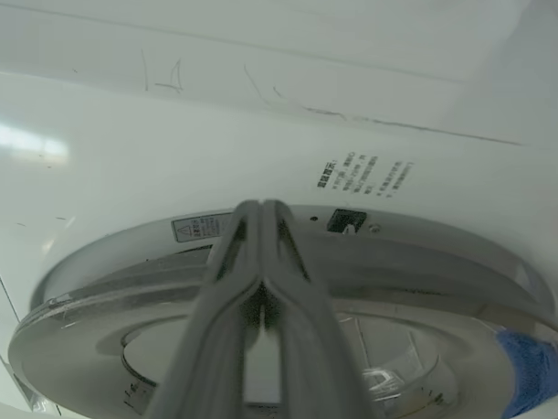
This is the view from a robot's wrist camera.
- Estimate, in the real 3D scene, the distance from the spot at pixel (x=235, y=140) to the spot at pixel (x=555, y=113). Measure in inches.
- 7.6 inches
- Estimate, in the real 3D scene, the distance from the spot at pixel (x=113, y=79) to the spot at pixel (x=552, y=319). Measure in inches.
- 11.9 inches
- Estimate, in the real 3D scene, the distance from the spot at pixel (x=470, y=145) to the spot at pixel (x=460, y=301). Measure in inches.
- 3.5 inches
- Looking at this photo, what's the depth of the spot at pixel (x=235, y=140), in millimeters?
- 231 millimeters
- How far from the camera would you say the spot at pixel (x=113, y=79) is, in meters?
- 0.204 meters
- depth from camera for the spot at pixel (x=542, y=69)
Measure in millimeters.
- 313 millimeters
